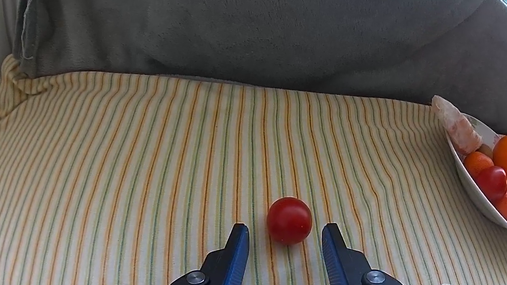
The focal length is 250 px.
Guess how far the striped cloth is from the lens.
approx. 5.4 inches

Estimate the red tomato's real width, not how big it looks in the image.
approx. 0.9 inches

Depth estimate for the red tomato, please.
approx. 4.7 inches

